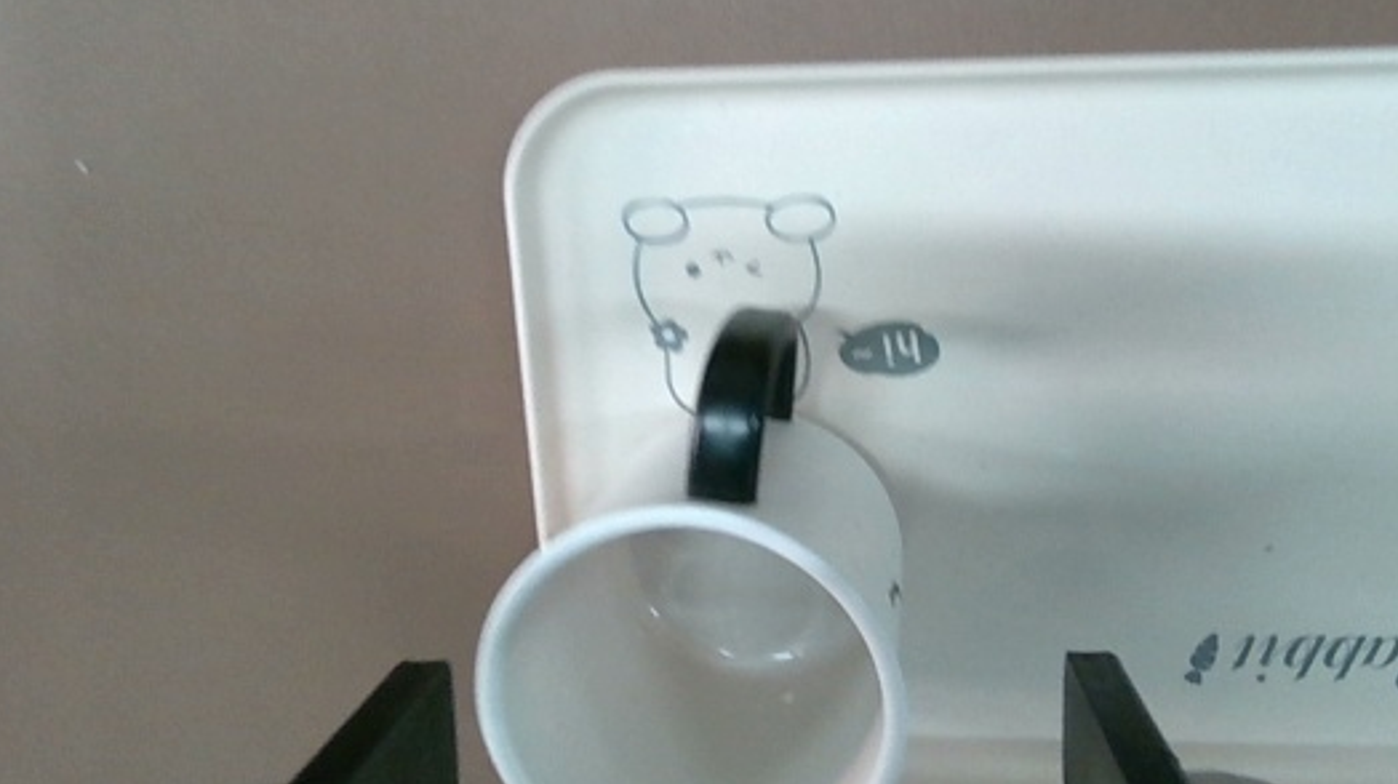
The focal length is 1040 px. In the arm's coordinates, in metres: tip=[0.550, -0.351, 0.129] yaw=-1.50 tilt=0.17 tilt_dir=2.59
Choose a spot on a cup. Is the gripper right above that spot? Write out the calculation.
Cup: pixel (694, 710)
Where the gripper would land: (841, 398)
Offset right in the image ≈ -0.041 m
Offset up in the image ≈ -0.085 m
Image right, in the arm's axes = (cos(yaw), sin(yaw)) = (cos(-1.50), sin(-1.50)) = (0.071, -0.997)
Image up, in the arm's axes = (-sin(yaw), cos(yaw)) = (0.997, 0.071)
Move = offset right × image right + offset up × image up = -0.041 × (0.071, -0.997) + (-0.085) × (0.997, 0.071) = (-0.088, 0.035) m
Target = tip + move = (0.550, -0.351) + (-0.088, 0.035) = (0.462, -0.316) m
Length of the move = √((-0.088)² + 0.035²) = 0.095 m
Lined up (within 0.02 m)? 0.095 ≥ 0.02, so no
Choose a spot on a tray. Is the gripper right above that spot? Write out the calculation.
Tray: pixel (1244, 372)
Where the gripper would land: (841, 398)
Offset right in the image ≈ 0.113 m
Offset up in the image ≈ 0.009 m
Image right, in the arm's axes = (cos(yaw), sin(yaw)) = (cos(-1.50), sin(-1.50)) = (0.071, -0.997)
Image up, in the arm's axes = (-sin(yaw), cos(yaw)) = (0.997, 0.071)
Move = offset right × image right + offset up × image up = 0.113 × (0.071, -0.997) + 0.009 × (0.997, 0.071) = (0.017, -0.112) m
Target = tip + move = (0.550, -0.351) + (0.017, -0.112) = (0.567, -0.463) m
Length of the move = √(0.017² + (-0.112)²) = 0.113 m
Lined up (within 0.02 m)? 0.113 ≥ 0.02, so no
